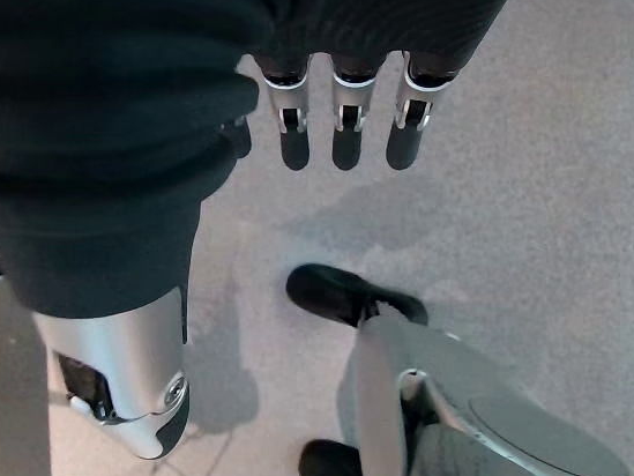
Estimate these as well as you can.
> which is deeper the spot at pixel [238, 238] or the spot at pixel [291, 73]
The spot at pixel [238, 238]
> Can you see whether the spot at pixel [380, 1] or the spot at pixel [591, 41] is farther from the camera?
The spot at pixel [591, 41]
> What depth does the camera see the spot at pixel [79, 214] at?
6 cm
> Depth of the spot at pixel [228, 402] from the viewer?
56 cm
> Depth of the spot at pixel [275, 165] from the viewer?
54 cm
